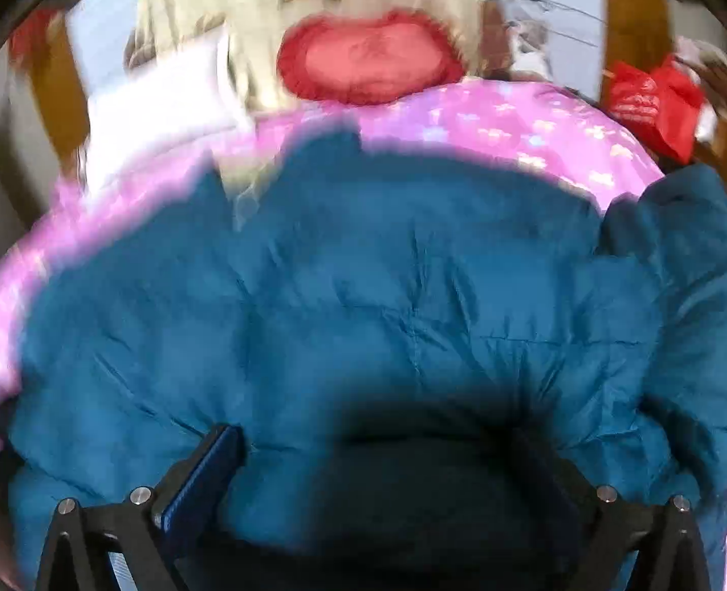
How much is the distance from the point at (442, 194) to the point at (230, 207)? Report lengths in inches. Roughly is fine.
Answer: Estimated: 6 inches.
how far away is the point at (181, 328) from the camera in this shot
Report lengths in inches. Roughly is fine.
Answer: Roughly 6 inches.
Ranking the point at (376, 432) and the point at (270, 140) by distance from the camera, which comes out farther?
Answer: The point at (270, 140) is the more distant one.
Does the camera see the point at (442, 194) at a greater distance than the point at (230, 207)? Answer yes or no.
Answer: No.
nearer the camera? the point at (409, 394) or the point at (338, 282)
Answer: It's the point at (409, 394).
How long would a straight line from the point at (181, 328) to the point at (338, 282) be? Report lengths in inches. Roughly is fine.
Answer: 4 inches or so.
